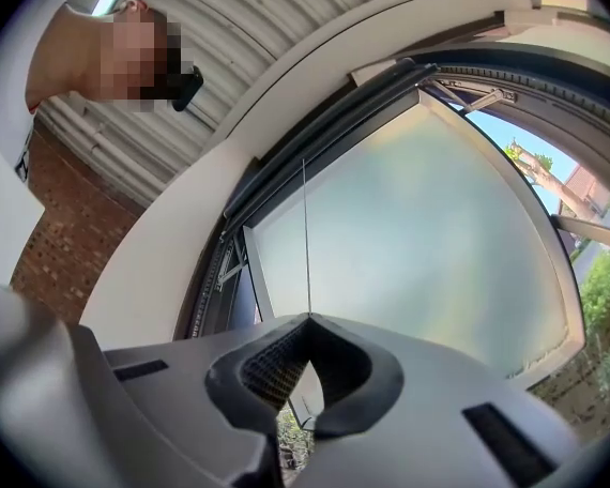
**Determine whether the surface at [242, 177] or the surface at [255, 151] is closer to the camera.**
surface at [242, 177]

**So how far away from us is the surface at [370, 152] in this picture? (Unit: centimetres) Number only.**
41

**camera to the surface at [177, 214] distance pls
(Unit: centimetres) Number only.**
50

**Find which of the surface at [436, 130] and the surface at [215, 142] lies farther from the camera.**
surface at [215, 142]

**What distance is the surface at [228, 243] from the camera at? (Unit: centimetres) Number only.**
55

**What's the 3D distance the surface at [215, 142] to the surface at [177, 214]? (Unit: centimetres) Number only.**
94

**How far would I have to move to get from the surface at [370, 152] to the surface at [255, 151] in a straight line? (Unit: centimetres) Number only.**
98

